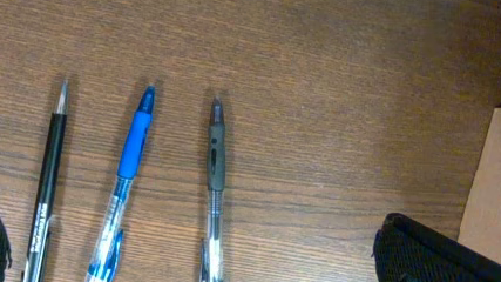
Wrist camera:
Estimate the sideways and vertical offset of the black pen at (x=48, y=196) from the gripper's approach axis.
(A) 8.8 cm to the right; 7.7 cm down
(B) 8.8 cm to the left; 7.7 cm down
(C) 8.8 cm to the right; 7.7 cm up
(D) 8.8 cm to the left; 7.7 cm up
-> B
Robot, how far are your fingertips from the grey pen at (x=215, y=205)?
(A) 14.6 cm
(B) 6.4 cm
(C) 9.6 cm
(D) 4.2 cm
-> A
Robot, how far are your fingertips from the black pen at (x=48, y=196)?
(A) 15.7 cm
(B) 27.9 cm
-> A
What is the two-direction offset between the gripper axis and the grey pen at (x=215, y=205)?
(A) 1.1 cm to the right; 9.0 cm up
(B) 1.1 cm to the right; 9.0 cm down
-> B
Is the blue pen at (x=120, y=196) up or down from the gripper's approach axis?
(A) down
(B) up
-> A
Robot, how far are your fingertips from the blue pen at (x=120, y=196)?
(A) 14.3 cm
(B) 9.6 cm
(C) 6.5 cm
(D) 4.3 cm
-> A
